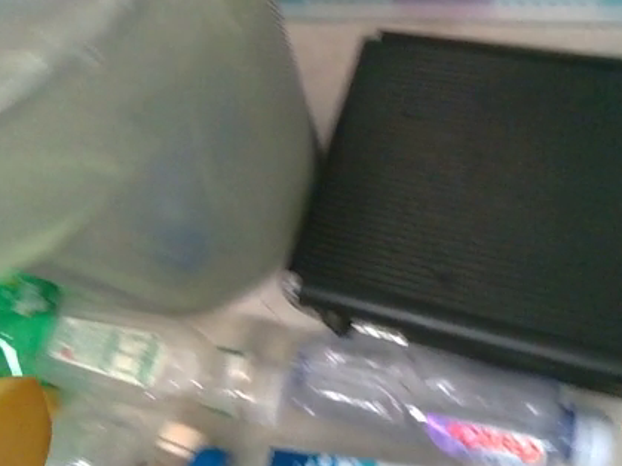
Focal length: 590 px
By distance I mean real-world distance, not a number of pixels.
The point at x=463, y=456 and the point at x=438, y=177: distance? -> Roughly 16.0 cm
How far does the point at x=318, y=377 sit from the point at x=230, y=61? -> Roughly 20.2 cm
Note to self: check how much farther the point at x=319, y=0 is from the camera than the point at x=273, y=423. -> Roughly 16.5 cm
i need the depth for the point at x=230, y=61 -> Roughly 23.9 cm
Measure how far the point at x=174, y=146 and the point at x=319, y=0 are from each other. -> Roughly 34.5 cm
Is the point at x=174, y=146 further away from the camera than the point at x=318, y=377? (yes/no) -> No
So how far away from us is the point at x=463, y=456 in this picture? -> Roughly 32.3 cm
